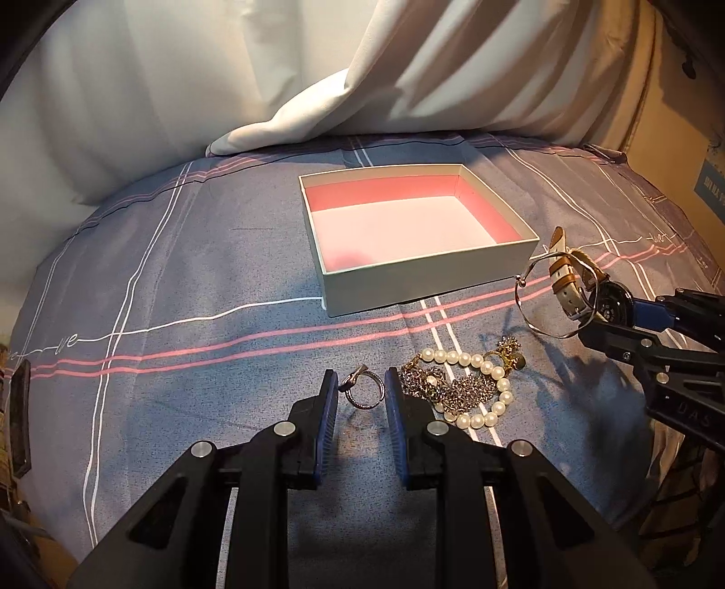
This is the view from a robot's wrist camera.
<question>Ranking the surface at (350,246) and the surface at (508,438) by distance from the camera, which comes out farther?</question>
<answer>The surface at (350,246) is the more distant one.</answer>
<question>What is the distance between the camera and the surface at (397,342)?</question>
<answer>205 millimetres.</answer>
<question>How far into the scene is the surface at (390,296), counting from the camera?</question>
<answer>Close to 215 millimetres.</answer>
<question>Distance between the surface at (350,246) and the surface at (508,438) please</question>
<answer>About 215 millimetres.</answer>
<question>How much deeper does the surface at (153,392) sit in the image than the surface at (147,433)?</question>
<answer>I'd say 22 millimetres.</answer>
<question>how far away is the surface at (594,369) from the camera in this shot</question>
<answer>Approximately 176 millimetres.</answer>
<question>Estimate the distance that separates the surface at (147,433) and the surface at (397,342).</question>
<answer>Estimated: 207 millimetres.</answer>
